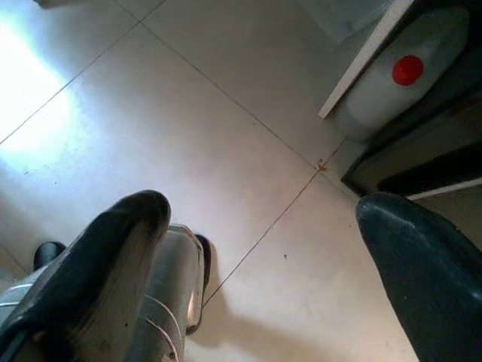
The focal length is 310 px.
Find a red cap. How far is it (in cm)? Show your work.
Location: (407, 69)
Edges: (398, 60), (417, 79)
Span in the image = sqrt((417 - 398)^2 + (79 - 60)^2) = 27 px
True span: about 4.5 cm
Depth = focal length * true span / span in the image = 310 * 4.5 / 27 = 51.7 cm
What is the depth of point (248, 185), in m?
0.694
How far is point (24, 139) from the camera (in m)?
0.678
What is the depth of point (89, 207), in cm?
65.3
